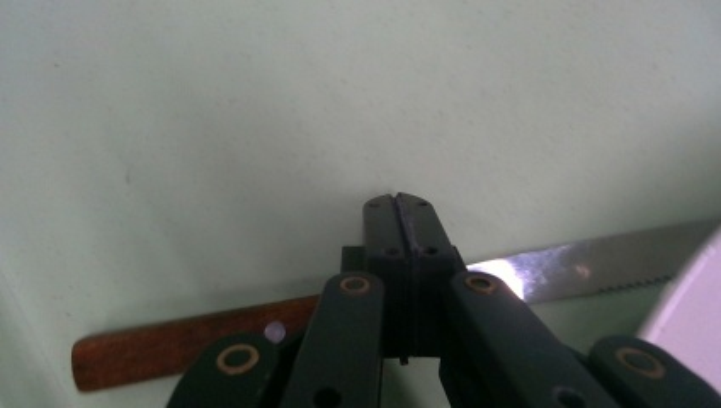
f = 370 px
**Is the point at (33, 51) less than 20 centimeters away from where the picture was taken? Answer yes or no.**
yes

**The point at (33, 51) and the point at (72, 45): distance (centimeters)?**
roughly 1.4 centimeters

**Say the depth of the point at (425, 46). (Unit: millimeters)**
118 millimeters, roughly.

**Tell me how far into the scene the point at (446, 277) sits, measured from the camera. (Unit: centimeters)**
I'd estimate 7.5 centimeters.

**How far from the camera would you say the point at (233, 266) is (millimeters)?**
The camera is 119 millimeters from the point at (233, 266).

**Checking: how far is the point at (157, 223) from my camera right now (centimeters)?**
The camera is 12.2 centimeters from the point at (157, 223).

